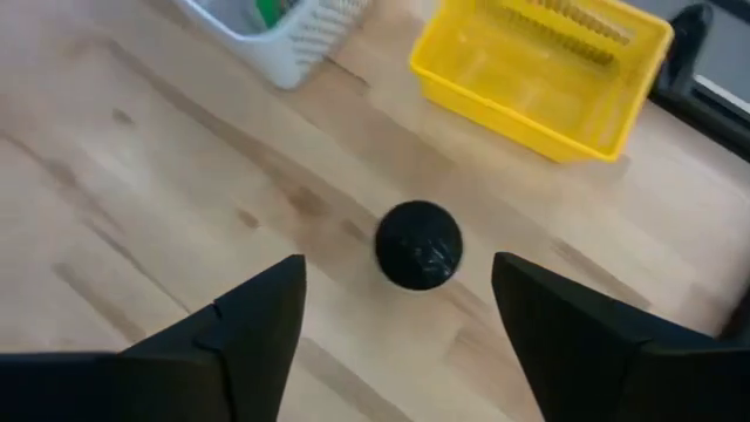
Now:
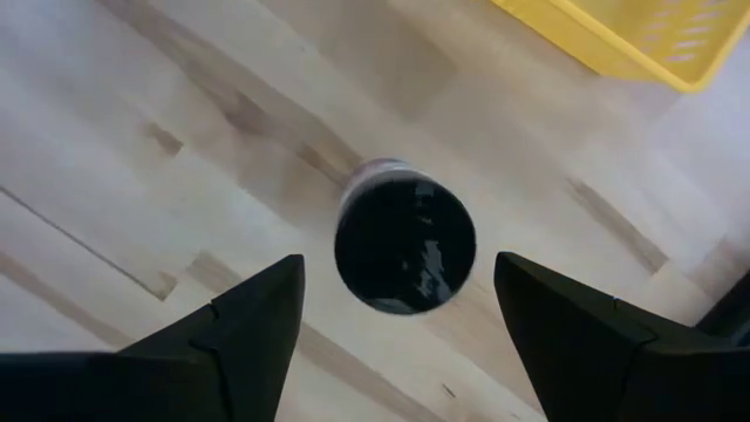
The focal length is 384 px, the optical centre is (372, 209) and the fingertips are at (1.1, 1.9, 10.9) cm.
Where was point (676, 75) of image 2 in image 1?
[599, 152]
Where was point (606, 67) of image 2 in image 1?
[560, 156]
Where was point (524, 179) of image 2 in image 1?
[517, 242]
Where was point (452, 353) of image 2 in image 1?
[474, 395]
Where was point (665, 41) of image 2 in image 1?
[594, 134]
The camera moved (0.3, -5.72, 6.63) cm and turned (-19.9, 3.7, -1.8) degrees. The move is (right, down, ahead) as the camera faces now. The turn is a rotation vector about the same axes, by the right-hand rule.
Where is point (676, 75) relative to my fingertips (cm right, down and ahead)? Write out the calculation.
Same point in image 1: (599, 152)
Lens distortion: small
Corrected for the turn = (599, 152) rotated by (19.9, -3.7, 1.8) degrees = (595, 15)
Shift in x = 595 − 676 = -81 px
Pixels from centre = 595 − 372 = 223 px
Depth = (focal length × move right − pixels from centre × move ahead) / shift = (384 × 0.3 − 223 × 6.63) / (-81) = (115.2 − 1478.49) / (-81) = -1363.29 / (-81) = 16.8 cm
Right of the camera ≈ 13.5 cm
Down from the camera ≈ -5.9 cm
From the fingertips = (right, down, depth) − fingertips = (13.5, -5.9, 16.8) − (1.1, 1.9, 10.9) = (12.4, -7.8, 5.9) cm
Between the fingers? no
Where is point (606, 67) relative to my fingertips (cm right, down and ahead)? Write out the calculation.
Same point in image 1: (560, 156)
Lens distortion: small
Corrected for the turn = (560, 156) rotated by (19.9, -3.7, 1.8) degrees = (553, 18)
Shift in x = 553 − 606 = -53 px
Pixels from centre = 553 − 372 = 181 px
Depth = (focal length × move right − pixels from centre × move ahead) / shift = (384 × 0.3 − 181 × 6.63) / (-53) = (115.2 − 1200.03) / (-53) = -1084.83 / (-53) = 20.5 cm
Right of the camera ≈ 12.7 cm
Down from the camera ≈ -7.7 cm
From the fingertips = (right, down, depth) − fingertips = (12.7, -7.7, 20.5) − (1.1, 1.9, 10.9) = (11.6, -9.6, 9.6) cm
Between the fingers? no
